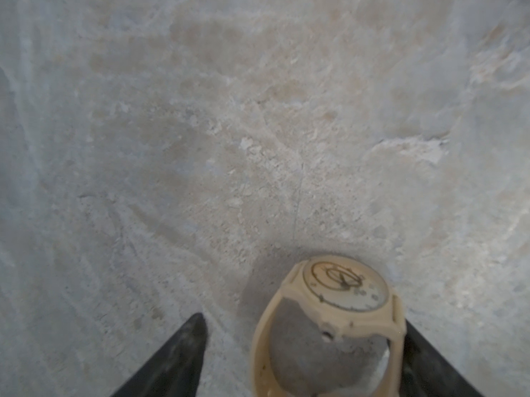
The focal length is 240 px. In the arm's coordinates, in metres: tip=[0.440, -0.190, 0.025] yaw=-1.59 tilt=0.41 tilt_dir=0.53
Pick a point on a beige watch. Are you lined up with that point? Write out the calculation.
Beige watch: at (345, 292)
Spot straight below the gripper: (302, 309)
Offset right in the image: about 0.019 m
Offset up in the image: about 0.019 m
Image right, in the arm's axes = (cos(yaw), sin(yaw)) = (cos(-1.59), sin(-1.59)) = (-0.019, -1.000)
Image up, in the arm's axes = (-sin(yaw), cos(yaw)) = (1.000, -0.019)
Move = offset right * image right + offset up * image up = 0.019 * (-0.019, -1.000) + 0.019 * (1.000, -0.019) = (0.019, -0.019) m
New position = tip + move = (0.440, -0.190) + (0.019, -0.019) = (0.459, -0.209) m
Distance to move = sqrt(0.019^2 + (-0.019)^2) = 0.027 m
Lined up (within 0.02 m)? 0.027 >= 0.02, so no
